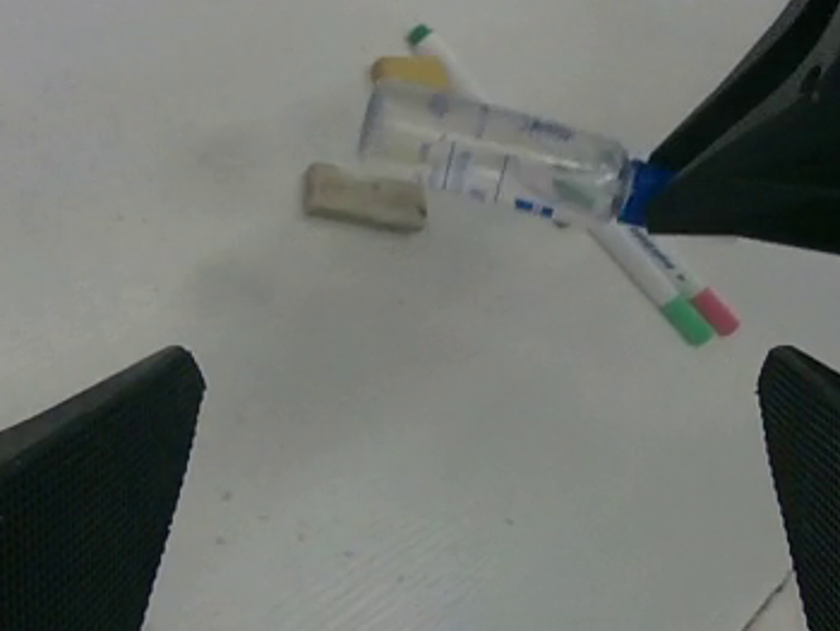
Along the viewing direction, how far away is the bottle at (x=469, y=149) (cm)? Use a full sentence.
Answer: Seen from the camera, the bottle at (x=469, y=149) lies at a depth of 29.3 centimetres.
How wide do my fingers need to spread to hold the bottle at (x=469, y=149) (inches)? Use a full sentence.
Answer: From the image, the width of the bottle at (x=469, y=149) is estimated at 1.2 inches.
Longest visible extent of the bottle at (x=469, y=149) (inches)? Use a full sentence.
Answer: From one end to the other, the bottle at (x=469, y=149) is roughly 3.7 inches.
